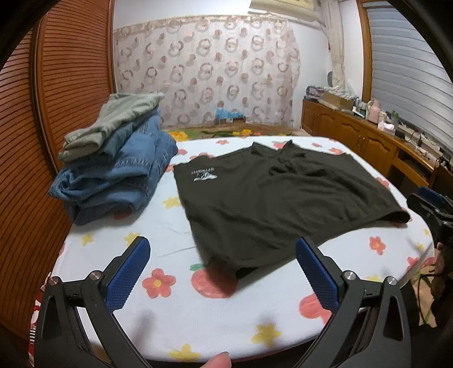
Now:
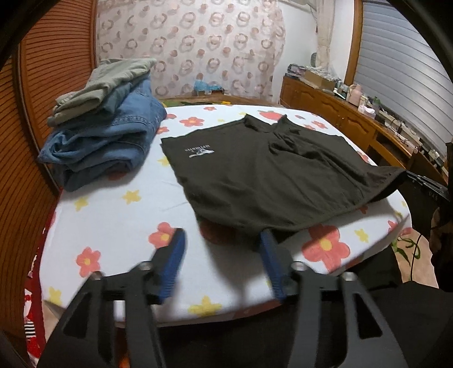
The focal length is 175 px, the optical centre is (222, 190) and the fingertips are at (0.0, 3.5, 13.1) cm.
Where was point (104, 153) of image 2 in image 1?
[107, 195]
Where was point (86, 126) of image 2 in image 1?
[91, 165]
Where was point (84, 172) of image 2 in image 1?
[91, 209]
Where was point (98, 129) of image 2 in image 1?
[101, 171]
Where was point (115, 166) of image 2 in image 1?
[119, 207]
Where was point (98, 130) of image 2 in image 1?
[100, 172]
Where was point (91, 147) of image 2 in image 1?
[95, 188]
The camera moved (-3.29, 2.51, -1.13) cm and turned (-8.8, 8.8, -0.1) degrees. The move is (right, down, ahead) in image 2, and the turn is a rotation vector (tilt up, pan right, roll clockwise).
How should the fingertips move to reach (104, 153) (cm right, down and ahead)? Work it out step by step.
Match in image 1: (107, 195)
Lens distortion: large, but it mostly cancels out here
Corrected for the turn = (107, 195) rotated by (8.8, -8.8, 0.1) degrees = (63, 167)
Shift in x = 63 - 104 = -41 px
Pixels from centre = 63 - 222 = -159 px
Depth = (focal length * move right - pixels from centre * move ahead) / shift = (175 * (-3.29) - (-159) * (-1.13)) / (-41) = (-575.75 - 179.67) / (-41) = -755.42 / (-41) = 18.4 cm
Right of the camera: about -15.2 cm
Down from the camera: about -4.7 cm
Offset = (right, down, depth) - fingertips = (-15.2, -4.7, 18.4) - (0.0, 3.5, 13.1) = (-15.2, -8.2, 5.3) cm
If I closed now, would that point be between the fingertips? no
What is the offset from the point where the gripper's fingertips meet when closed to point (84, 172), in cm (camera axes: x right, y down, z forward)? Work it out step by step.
Match in image 1: (91, 209)
Lens distortion: large, but it mostly cancels out here
Corrected for the turn = (91, 209) rotated by (8.8, -8.8, 0.1) degrees = (44, 182)
Shift in x = 44 - 84 = -40 px
Pixels from centre = 44 - 222 = -178 px
Depth = (focal length * move right - pixels from centre * move ahead) / shift = (175 * (-3.29) - (-178) * (-1.13)) / (-40) = (-575.75 - 201.14) / (-40) = -776.89 / (-40) = 19.4 cm
Right of the camera: about -19.9 cm
Down from the camera: about -2.6 cm
Offset = (right, down, depth) - fingertips = (-19.9, -2.6, 19.4) - (0.0, 3.5, 13.1) = (-19.9, -6.1, 6.3) cm
If I closed now, would that point be between the fingertips? no
